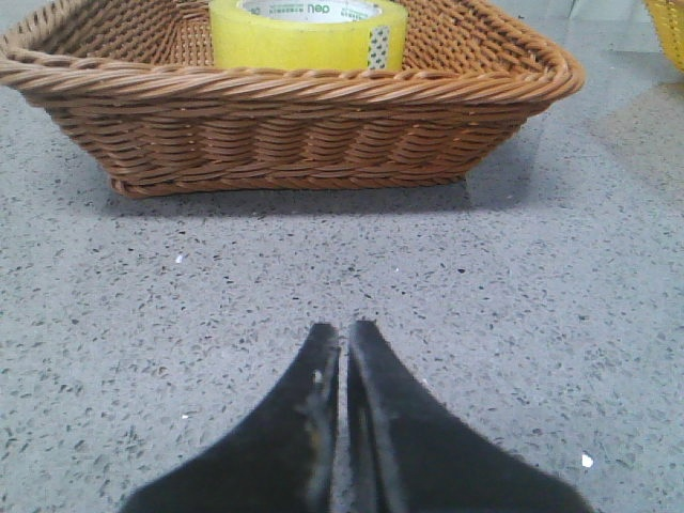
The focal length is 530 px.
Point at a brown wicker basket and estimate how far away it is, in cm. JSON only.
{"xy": [120, 70], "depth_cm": 18.4}
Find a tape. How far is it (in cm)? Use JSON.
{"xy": [283, 34], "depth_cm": 25.5}
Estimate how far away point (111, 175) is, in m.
0.23
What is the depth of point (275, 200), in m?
0.25
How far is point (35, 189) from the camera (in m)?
0.25
